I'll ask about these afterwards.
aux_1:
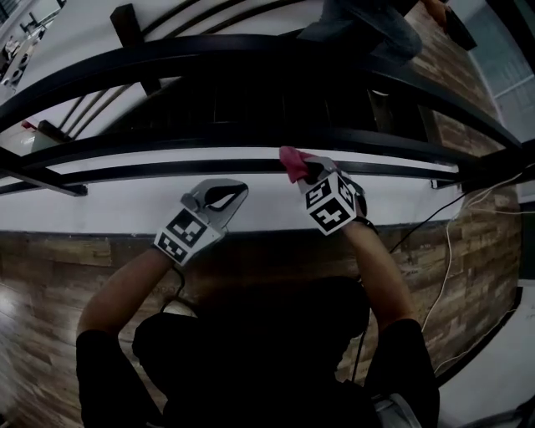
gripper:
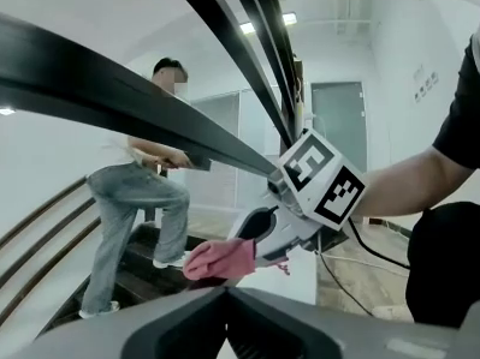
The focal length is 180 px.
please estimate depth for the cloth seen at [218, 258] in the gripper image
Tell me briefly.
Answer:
Around 20.7 cm.
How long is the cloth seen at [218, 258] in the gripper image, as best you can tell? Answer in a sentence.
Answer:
I'd guess 8.4 cm.
